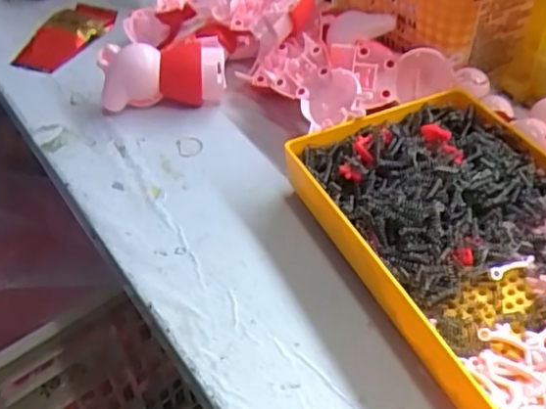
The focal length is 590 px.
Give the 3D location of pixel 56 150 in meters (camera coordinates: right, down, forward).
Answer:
(-0.178, -0.045, 0.479)

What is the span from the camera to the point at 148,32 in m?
0.598

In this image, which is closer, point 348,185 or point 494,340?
point 494,340

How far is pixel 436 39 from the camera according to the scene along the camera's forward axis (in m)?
0.483

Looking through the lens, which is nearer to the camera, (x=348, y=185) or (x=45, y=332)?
(x=348, y=185)

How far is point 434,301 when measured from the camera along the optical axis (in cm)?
32.3

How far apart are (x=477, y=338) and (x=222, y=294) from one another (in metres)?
0.149

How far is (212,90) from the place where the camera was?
51.5 centimetres

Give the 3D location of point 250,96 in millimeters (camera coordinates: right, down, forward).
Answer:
(-20, -97, 524)

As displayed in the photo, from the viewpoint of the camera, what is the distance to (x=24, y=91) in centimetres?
54.5

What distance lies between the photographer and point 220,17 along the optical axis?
53.6 cm

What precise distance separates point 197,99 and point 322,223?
8.04 inches

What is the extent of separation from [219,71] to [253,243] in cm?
19.2

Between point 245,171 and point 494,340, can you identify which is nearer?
point 494,340

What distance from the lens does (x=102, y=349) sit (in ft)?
2.849

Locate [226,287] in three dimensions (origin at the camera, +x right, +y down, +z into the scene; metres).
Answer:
(-0.029, 0.052, 0.366)

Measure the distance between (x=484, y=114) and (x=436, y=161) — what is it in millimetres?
78

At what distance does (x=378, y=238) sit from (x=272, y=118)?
19.4 cm

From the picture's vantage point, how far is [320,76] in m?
0.464

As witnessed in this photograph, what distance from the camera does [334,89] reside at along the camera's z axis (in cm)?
45.4

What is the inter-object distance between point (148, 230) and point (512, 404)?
24.8cm

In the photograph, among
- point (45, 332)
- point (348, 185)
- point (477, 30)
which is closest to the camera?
point (348, 185)

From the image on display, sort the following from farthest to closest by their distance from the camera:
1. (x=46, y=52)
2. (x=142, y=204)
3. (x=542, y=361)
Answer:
(x=46, y=52), (x=142, y=204), (x=542, y=361)
